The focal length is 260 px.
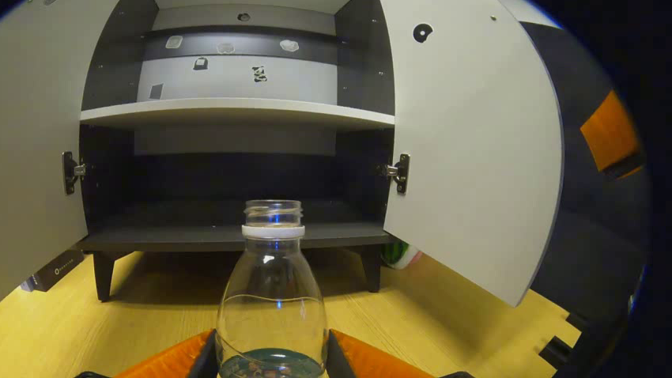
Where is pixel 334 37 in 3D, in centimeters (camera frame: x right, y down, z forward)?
(3.2, -49.9, 61.3)

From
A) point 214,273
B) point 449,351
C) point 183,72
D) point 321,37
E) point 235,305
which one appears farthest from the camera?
point 321,37

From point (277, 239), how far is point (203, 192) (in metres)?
0.479

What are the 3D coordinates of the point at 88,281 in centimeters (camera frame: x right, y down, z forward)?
(-44.3, 18.1, 26.3)

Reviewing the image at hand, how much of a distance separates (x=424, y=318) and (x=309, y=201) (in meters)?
0.357

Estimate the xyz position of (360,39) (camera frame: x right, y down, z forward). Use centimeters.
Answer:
(8.4, -39.3, 49.3)

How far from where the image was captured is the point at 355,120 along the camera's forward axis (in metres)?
0.383

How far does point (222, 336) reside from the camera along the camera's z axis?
0.093 meters

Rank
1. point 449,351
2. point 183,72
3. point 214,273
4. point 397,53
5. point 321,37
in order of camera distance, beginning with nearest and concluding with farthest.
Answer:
point 449,351, point 397,53, point 214,273, point 183,72, point 321,37

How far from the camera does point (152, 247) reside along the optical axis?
0.823 ft

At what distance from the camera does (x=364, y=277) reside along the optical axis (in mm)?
469

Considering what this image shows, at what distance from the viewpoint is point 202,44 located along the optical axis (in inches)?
18.68

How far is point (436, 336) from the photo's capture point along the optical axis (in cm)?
30.6

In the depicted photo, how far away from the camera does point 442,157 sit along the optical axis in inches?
11.65

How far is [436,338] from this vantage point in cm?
30.0

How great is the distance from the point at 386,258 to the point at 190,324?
1.342 feet

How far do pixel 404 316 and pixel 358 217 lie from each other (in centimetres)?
21.3

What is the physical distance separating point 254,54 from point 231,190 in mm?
402

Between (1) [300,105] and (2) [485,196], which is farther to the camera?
(1) [300,105]

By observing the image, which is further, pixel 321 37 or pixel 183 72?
pixel 321 37

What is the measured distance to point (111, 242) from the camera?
0.223 m

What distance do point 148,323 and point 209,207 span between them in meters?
0.268
